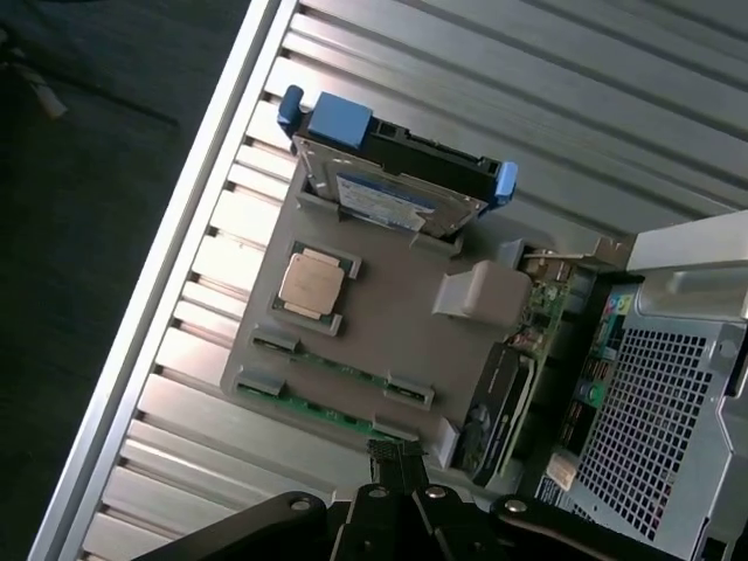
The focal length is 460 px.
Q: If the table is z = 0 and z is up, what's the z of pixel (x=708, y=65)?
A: 0.000 m
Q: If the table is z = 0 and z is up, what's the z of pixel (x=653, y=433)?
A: 0.115 m
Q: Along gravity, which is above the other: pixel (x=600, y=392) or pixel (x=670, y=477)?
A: pixel (x=670, y=477)
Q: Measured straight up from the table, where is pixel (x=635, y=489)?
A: 0.120 m
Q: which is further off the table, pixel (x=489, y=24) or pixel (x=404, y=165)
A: pixel (x=404, y=165)
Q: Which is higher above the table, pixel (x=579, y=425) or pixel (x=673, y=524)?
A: pixel (x=673, y=524)
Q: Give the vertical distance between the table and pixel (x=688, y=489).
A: 0.154 m
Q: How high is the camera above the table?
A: 0.376 m
